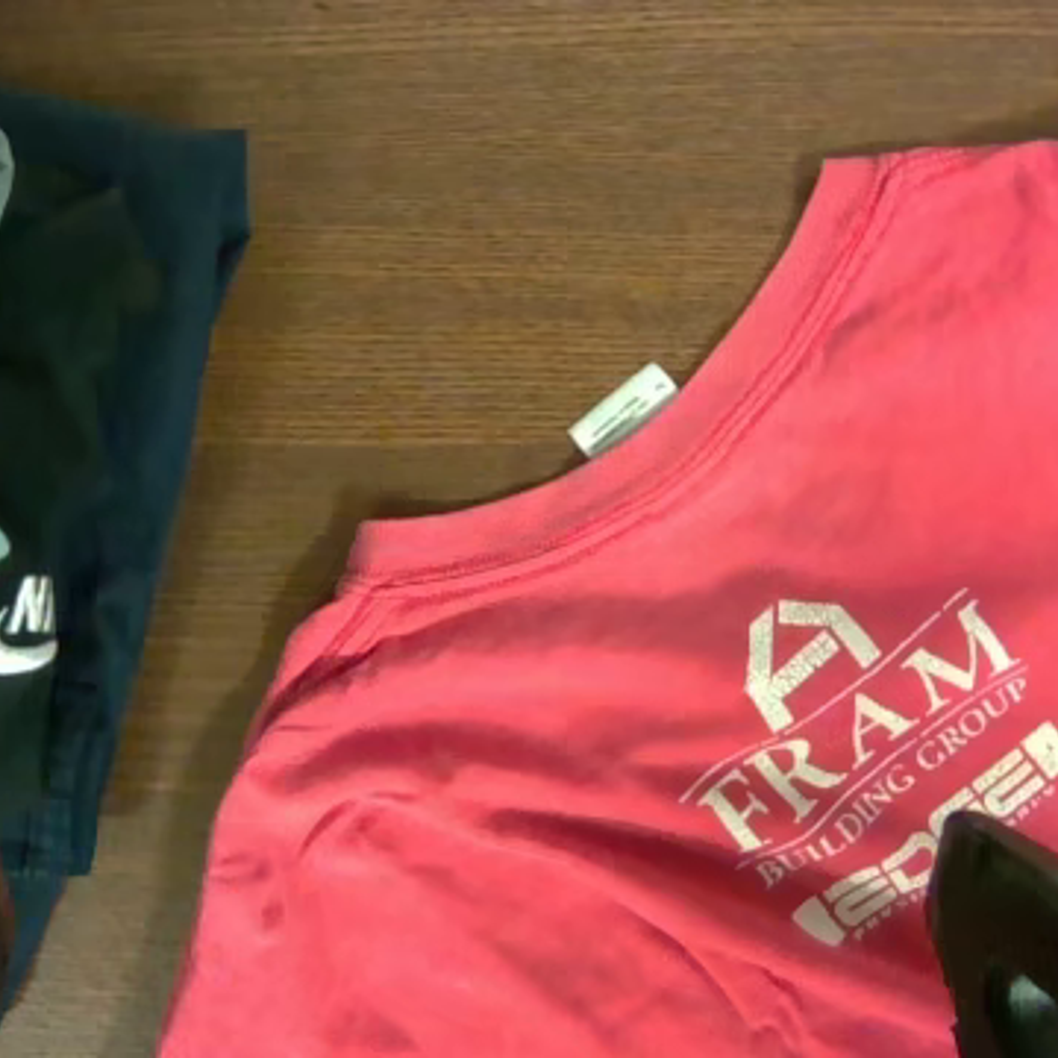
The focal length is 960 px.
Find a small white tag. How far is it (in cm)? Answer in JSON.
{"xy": [639, 398], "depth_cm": 28.4}
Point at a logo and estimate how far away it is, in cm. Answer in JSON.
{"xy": [7, 659], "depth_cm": 23.6}
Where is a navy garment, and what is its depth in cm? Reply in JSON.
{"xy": [174, 171], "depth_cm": 24.1}
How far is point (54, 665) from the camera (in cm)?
24.8
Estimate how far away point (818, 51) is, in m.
0.288
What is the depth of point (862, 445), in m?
0.283
